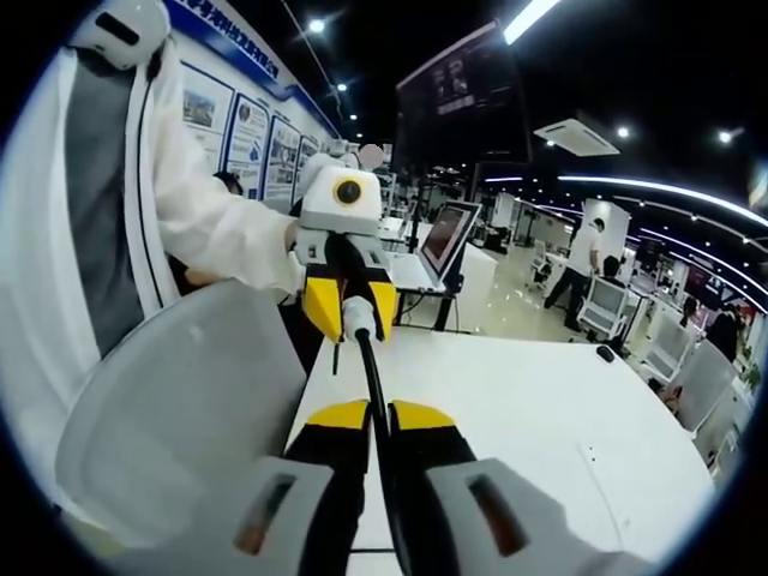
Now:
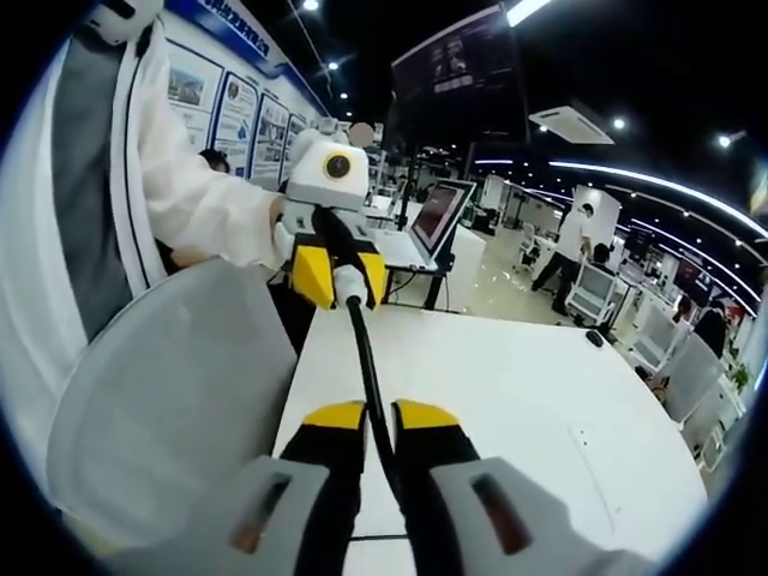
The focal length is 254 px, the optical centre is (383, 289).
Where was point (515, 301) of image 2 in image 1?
[528, 320]
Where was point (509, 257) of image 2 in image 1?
[521, 275]
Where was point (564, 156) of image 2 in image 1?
[572, 170]
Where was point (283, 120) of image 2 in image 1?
[295, 142]
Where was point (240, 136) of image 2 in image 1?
[252, 157]
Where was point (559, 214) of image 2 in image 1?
[570, 229]
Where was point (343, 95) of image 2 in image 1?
[353, 116]
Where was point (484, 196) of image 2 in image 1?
[495, 214]
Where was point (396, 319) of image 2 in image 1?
[406, 342]
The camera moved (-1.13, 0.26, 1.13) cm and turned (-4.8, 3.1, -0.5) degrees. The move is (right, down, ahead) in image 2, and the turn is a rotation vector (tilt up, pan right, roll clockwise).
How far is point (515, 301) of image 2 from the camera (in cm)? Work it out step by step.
Same point in image 1: (528, 320)
Lens distortion: too large to triangulate
Depth by eye ≈ 297.5 cm
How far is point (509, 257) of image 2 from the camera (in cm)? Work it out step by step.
Same point in image 1: (521, 275)
Lens distortion: too large to triangulate
Depth by eye ≈ 468.5 cm
